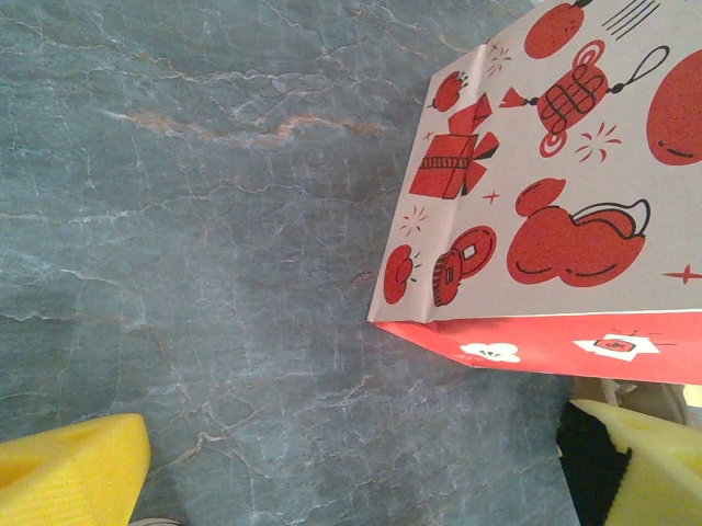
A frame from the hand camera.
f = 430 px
[INFO] TCP lateral offset to the paper bag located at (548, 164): right 10.0 centimetres
[INFO] EE-frame vertical error the paper bag: up 2.2 centimetres
